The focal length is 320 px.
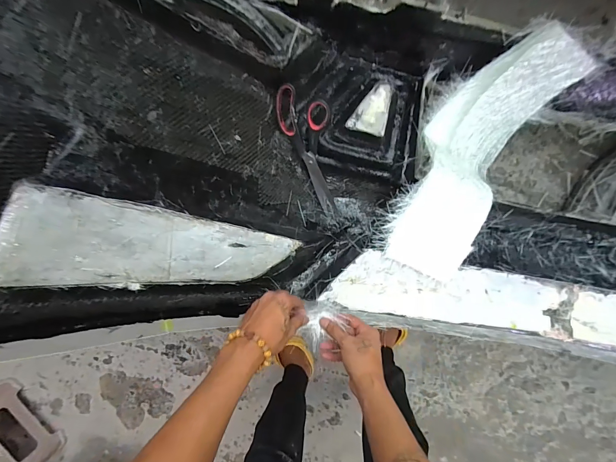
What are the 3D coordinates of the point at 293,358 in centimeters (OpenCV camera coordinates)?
(-4.1, 34.9, 87.4)

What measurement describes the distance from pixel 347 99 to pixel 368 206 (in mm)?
198

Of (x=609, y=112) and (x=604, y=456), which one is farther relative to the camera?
(x=604, y=456)

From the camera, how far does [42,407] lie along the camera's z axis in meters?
0.952

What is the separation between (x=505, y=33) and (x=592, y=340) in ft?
1.834

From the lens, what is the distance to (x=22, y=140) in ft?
1.083

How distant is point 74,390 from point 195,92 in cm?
99.7

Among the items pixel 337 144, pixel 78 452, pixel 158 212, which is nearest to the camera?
pixel 158 212

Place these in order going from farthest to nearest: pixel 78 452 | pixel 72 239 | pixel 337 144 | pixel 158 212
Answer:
1. pixel 78 452
2. pixel 337 144
3. pixel 158 212
4. pixel 72 239

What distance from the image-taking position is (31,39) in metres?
0.313

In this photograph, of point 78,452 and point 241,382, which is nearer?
point 241,382

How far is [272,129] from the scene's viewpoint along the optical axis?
53.0 cm

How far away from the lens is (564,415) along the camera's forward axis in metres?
0.987

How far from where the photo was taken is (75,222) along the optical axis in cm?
34.0

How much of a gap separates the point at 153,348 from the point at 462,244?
0.878 meters

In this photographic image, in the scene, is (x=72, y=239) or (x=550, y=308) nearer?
(x=72, y=239)

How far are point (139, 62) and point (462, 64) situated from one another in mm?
510

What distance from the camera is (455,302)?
1.933ft

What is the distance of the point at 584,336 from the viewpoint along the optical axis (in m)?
0.589

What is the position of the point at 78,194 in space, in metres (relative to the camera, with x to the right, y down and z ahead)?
(-0.241, -0.038, 0.336)

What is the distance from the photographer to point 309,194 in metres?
0.598

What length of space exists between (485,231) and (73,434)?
50.87 inches

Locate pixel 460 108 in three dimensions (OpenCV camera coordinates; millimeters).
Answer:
(279, -224, 586)
